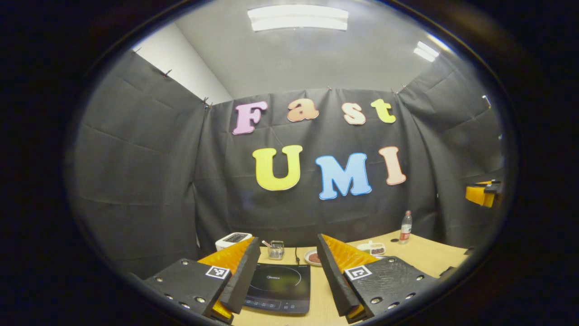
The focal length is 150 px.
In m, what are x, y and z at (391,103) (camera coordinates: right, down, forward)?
(1.031, -0.713, 1.071)

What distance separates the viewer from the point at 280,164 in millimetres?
996

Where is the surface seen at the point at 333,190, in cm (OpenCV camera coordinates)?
(29.3, 18.8, 92.2)

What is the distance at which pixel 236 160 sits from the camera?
101.8 centimetres

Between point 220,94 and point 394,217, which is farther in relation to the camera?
point 220,94

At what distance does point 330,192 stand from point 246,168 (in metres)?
0.61

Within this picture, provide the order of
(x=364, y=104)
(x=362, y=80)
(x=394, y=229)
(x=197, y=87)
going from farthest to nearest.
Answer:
(x=362, y=80) > (x=197, y=87) > (x=364, y=104) > (x=394, y=229)

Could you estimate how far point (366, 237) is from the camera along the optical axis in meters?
0.81

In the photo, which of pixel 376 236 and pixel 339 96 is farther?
pixel 339 96

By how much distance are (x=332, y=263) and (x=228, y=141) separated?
115.9cm

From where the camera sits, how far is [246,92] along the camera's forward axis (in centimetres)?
243.6

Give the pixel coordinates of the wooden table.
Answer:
[425,258]

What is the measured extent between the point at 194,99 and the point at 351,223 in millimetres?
1803

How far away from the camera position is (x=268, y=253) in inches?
26.33

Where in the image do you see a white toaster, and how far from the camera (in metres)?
[233, 239], 0.618 metres

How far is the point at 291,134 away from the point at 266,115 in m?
0.31

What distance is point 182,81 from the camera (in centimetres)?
113.7

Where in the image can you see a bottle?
(405,227)

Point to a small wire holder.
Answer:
(276,249)

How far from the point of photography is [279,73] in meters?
2.04

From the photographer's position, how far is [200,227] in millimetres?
874
